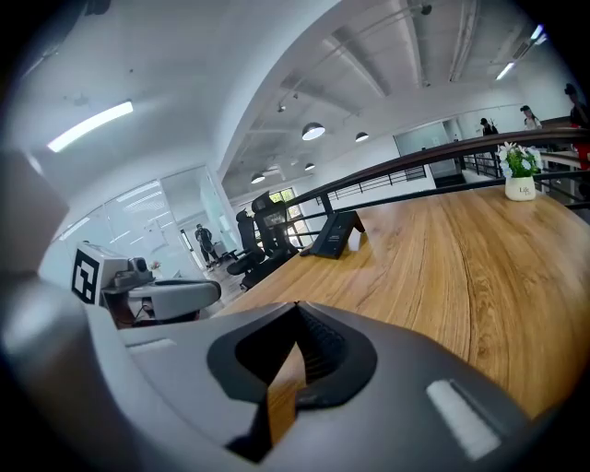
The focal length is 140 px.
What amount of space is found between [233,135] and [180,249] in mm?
2186

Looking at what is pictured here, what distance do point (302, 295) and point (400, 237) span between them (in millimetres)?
368

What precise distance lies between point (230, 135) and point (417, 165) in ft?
7.842

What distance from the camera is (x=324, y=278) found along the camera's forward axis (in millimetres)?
389

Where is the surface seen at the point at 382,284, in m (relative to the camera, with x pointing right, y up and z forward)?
(0.192, -0.110, 0.275)

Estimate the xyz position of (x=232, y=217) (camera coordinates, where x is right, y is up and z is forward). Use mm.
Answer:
(-1363, 393, 2806)

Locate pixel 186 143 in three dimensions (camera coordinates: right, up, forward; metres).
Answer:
(-2.216, 1.861, 2.065)

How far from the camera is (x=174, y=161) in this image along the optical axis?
208.7cm

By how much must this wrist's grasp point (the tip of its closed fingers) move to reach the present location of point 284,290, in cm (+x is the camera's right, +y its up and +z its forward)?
(-3.0, -11.3, 29.2)

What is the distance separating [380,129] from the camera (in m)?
4.566

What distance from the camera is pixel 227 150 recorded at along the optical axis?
205.2cm

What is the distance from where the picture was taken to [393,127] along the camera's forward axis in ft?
13.846

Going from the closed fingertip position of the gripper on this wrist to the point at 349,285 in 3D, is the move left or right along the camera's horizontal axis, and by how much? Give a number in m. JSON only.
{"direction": "right", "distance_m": 0.138}

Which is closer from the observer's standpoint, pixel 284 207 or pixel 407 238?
pixel 407 238

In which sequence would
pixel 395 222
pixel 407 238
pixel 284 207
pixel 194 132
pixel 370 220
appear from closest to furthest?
pixel 407 238 < pixel 395 222 < pixel 370 220 < pixel 284 207 < pixel 194 132

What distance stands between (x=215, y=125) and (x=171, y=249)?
2.472 meters

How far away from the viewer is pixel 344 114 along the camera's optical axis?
4441 mm

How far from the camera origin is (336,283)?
349mm

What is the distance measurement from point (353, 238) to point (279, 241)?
103.3 cm

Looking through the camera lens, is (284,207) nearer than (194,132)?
Yes

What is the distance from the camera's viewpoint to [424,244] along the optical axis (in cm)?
31.1

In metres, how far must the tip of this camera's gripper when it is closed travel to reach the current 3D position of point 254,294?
0.371

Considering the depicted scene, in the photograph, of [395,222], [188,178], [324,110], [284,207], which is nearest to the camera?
[395,222]

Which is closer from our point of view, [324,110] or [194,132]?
[194,132]

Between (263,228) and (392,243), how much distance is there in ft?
4.584

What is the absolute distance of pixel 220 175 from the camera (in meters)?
2.917

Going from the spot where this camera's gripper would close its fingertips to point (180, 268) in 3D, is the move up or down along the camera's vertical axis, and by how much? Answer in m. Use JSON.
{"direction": "down", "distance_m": 0.565}
